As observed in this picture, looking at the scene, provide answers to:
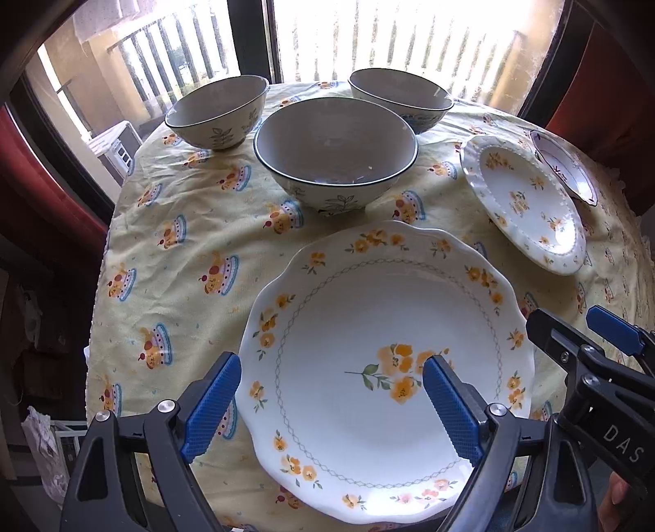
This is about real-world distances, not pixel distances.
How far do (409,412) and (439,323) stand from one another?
0.242ft

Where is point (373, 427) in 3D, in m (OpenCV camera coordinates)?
(0.030, 0.099, 0.155)

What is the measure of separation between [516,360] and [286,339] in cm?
17.5

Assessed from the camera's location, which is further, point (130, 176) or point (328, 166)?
point (130, 176)

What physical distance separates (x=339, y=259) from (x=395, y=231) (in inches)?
1.83

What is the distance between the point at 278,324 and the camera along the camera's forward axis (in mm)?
163

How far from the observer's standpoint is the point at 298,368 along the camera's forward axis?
0.164m

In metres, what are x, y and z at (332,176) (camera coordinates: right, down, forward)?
(0.002, -0.095, 0.205)

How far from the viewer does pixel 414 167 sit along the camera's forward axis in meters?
0.250

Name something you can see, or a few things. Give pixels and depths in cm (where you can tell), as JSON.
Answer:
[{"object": "large scalloped plate", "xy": [368, 327], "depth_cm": 18.3}, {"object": "window", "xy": [368, 37]}]

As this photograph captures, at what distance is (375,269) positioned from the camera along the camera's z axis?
188mm

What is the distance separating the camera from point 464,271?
0.178 meters

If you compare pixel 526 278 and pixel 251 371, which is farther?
pixel 526 278

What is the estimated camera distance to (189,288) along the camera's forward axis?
195mm

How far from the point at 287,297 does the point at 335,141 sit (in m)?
0.150

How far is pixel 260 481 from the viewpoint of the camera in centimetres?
14.1

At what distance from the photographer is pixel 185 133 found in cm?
19.2

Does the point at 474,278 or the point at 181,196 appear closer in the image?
the point at 474,278
